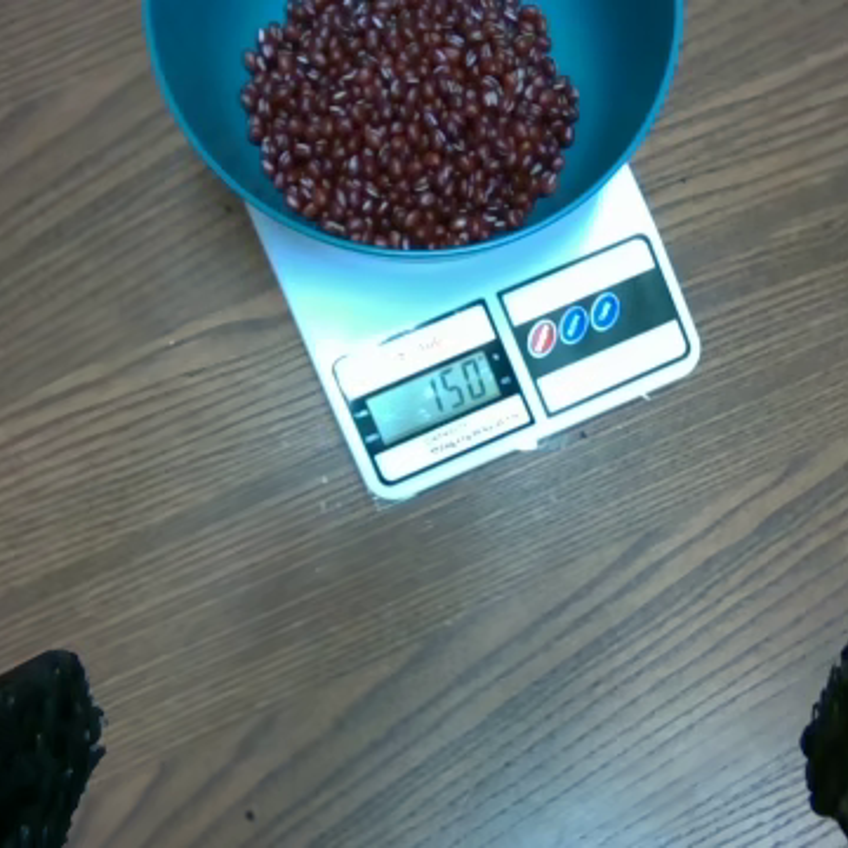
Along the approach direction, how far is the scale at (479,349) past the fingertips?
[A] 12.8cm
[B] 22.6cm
[B]
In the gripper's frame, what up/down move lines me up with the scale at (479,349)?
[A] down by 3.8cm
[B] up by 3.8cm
[A]
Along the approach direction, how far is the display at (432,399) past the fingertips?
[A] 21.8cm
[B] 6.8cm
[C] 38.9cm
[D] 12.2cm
[A]
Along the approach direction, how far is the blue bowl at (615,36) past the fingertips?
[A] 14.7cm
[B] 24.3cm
[B]
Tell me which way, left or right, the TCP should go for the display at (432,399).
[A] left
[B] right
[A]
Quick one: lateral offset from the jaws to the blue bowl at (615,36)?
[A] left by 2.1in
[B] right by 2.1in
[B]
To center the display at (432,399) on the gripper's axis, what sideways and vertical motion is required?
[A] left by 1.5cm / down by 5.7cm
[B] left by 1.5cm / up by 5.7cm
[A]
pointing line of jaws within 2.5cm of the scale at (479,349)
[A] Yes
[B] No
[B]
